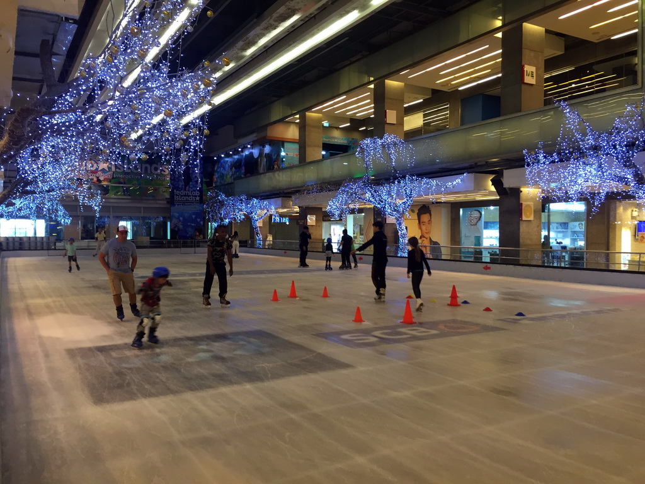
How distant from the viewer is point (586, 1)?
1747 centimetres

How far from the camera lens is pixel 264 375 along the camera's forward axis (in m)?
6.03

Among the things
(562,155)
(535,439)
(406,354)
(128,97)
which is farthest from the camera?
(562,155)

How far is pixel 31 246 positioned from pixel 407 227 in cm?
2526

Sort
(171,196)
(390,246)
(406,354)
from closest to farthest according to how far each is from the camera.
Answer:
(406,354), (390,246), (171,196)

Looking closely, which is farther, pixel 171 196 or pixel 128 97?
pixel 171 196

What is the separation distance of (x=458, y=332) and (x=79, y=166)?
16.8m

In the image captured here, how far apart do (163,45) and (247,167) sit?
31.1m

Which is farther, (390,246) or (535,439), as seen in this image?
(390,246)

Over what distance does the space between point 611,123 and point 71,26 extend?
1499 cm

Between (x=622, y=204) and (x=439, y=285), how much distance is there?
1034 centimetres

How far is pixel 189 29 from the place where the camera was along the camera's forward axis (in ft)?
28.5

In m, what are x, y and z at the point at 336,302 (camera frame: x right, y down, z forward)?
(0.34, 1.44, 12.27)

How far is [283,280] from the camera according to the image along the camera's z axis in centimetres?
1770

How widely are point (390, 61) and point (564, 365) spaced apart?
21309 millimetres

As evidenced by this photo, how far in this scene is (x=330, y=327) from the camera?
9.09 metres

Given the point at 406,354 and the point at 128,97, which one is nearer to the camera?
the point at 406,354

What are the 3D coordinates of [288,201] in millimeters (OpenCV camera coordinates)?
(-2414, -2910, 36656)

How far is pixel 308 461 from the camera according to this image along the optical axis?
373 cm

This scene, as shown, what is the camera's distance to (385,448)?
3963 millimetres

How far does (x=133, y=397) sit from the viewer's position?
5.16 meters

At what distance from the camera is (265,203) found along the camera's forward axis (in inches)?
1512

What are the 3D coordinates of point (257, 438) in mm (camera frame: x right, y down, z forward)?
(-528, 1595, 4148)
